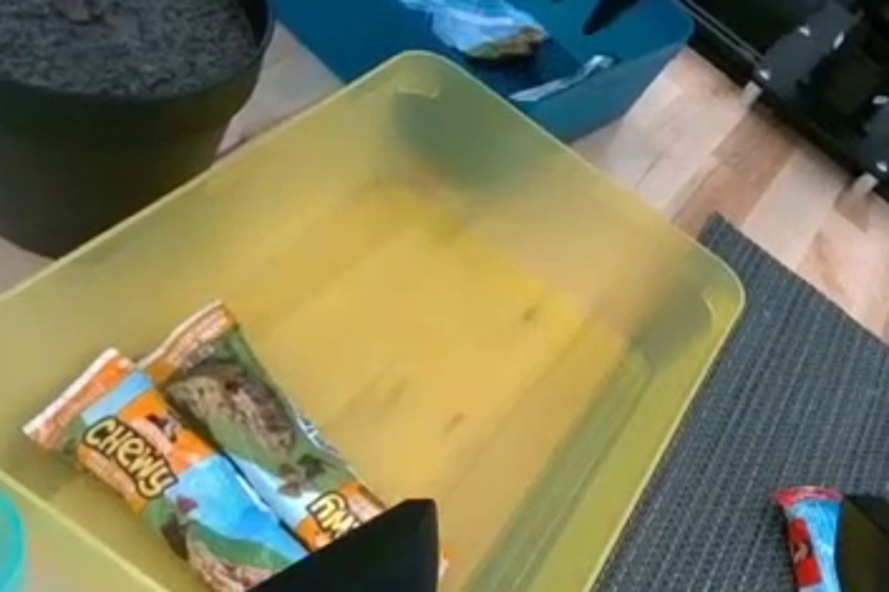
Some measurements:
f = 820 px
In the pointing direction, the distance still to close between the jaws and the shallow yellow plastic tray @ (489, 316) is 27.8 centimetres.
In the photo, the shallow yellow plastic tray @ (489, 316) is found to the left of the gripper.
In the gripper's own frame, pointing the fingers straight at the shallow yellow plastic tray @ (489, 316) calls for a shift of 4.9 centimetres to the left and 4.0 centimetres down.
